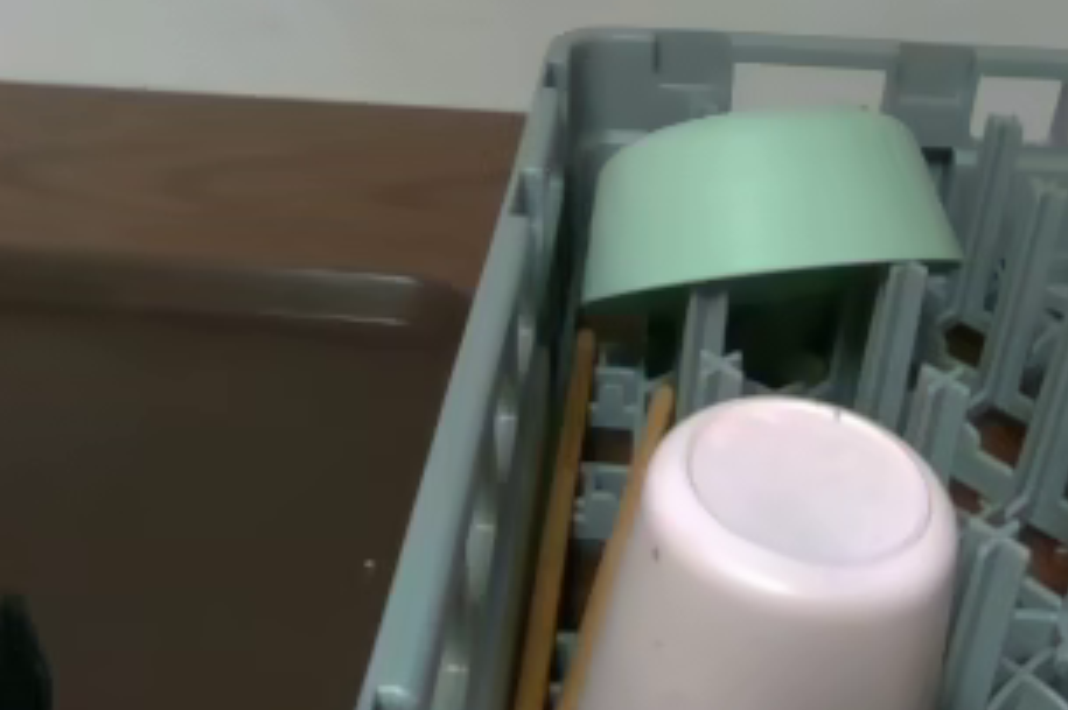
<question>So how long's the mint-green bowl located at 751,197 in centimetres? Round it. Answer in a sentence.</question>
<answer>That's around 10 cm.</answer>
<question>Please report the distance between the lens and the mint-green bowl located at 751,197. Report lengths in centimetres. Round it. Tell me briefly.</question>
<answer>Maybe 31 cm.</answer>
